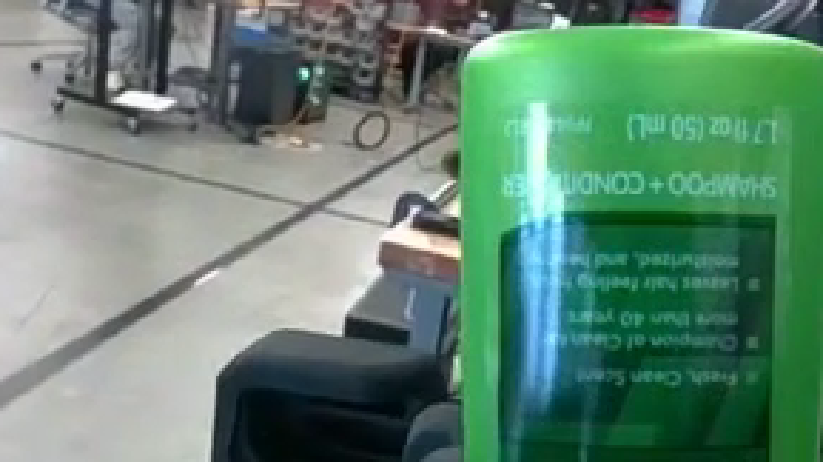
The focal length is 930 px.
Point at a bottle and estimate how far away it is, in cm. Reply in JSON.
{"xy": [647, 129], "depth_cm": 8.3}
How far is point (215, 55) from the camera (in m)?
5.615
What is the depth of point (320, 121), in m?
6.176
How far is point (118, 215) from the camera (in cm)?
403.3
